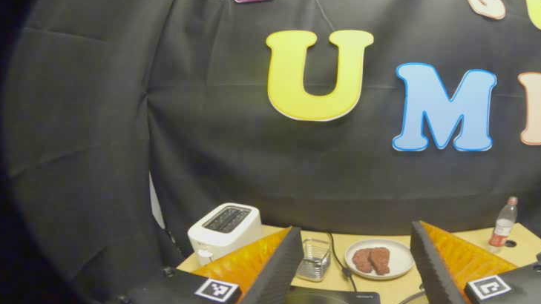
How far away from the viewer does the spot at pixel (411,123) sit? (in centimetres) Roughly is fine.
63 centimetres from the camera.

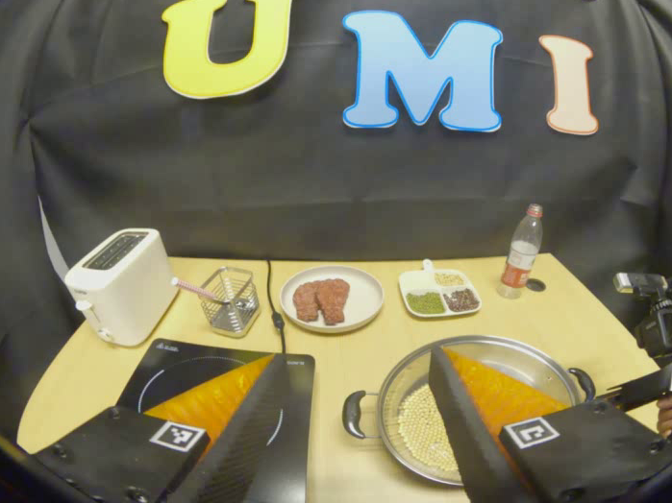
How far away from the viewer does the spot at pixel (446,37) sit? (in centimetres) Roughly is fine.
47 centimetres from the camera.

